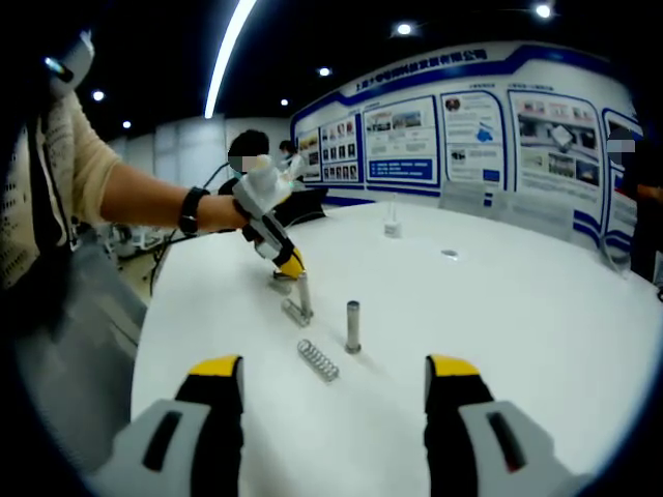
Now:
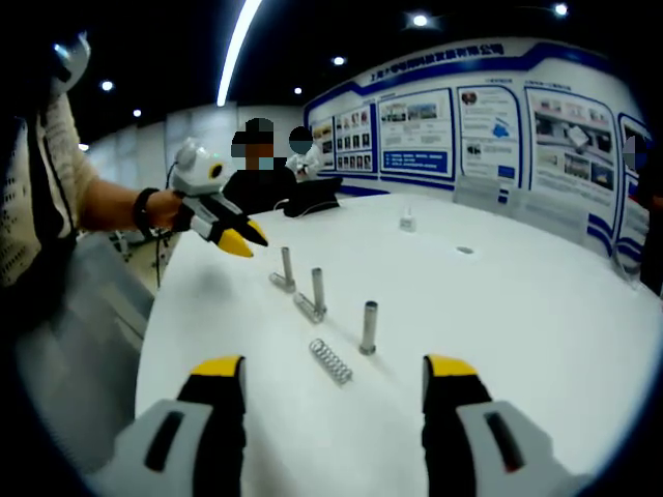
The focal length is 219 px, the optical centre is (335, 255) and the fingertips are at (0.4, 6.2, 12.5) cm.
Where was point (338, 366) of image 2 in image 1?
[325, 364]
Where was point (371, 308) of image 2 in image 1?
[353, 307]
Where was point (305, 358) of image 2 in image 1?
[293, 358]
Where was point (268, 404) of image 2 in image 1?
[261, 403]
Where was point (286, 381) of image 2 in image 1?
[276, 380]
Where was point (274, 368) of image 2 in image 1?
[264, 367]
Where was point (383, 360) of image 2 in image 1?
[370, 358]
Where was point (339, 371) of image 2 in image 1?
[326, 369]
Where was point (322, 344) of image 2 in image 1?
[309, 344]
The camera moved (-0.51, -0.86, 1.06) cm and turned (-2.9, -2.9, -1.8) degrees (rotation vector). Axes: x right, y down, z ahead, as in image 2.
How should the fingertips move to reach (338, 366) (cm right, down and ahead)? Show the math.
Same point in image 1: (325, 364)
Lens distortion: small
Corrected for the turn = (325, 364) rotated by (2.9, 2.9, 1.8) degrees = (333, 350)
Shift in y = 350 - 366 = -16 px
Pixels from centre = 350 - 255 = 95 px
Depth = (focal length * move down - pixels from centre * move ahead) / shift = (219 * (-0.86) - 95 * 1.06) / (-16) = (-188.34 - 100.7) / (-16) = -289.04 / (-16) = 18.1 cm
Right of the camera: about 0.3 cm
Down from the camera: about 10.1 cm
Offset = (right, down, depth) - fingertips = (0.3, 10.1, 18.1) - (0.4, 6.2, 12.5) = (-0.1, 3.9, 5.6) cm
Between the fingers? no
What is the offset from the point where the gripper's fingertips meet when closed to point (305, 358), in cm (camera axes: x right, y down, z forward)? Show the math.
Same point in image 1: (293, 358)
Lens distortion: small
Corrected for the turn = (293, 358) rotated by (2.9, 2.9, 1.8) degrees = (302, 343)
Shift in y = 343 - 358 = -15 px
Pixels from centre = 343 - 255 = 88 px
Depth = (focal length * move down - pixels from centre * move ahead) / shift = (219 * (-0.86) - 88 * 1.06) / (-15) = (-188.34 - 93.28) / (-15) = -281.62 / (-15) = 18.8 cm
Right of the camera: about -2.8 cm
Down from the camera: about 9.7 cm
Offset = (right, down, depth) - fingertips = (-2.8, 9.7, 18.8) - (0.4, 6.2, 12.5) = (-3.2, 3.5, 6.3) cm
Between the fingers? no
